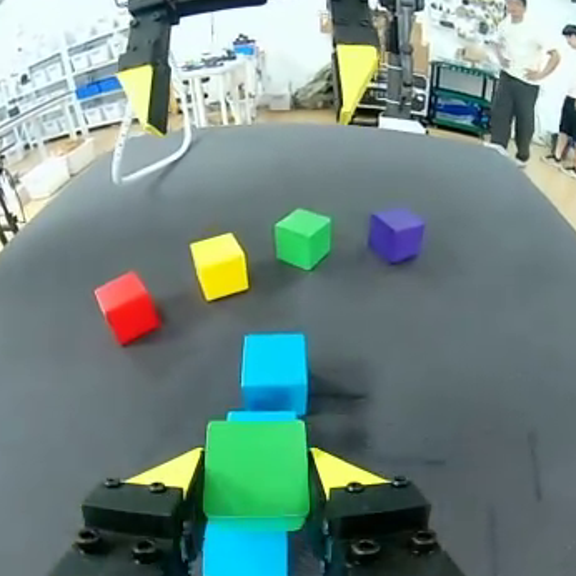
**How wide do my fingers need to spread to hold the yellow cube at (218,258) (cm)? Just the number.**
3.3

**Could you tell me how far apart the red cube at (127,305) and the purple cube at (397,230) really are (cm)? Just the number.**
18.9

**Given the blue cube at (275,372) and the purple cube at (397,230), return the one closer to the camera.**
blue cube

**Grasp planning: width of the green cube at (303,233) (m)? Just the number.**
0.040

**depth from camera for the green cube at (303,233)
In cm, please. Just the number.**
23.7

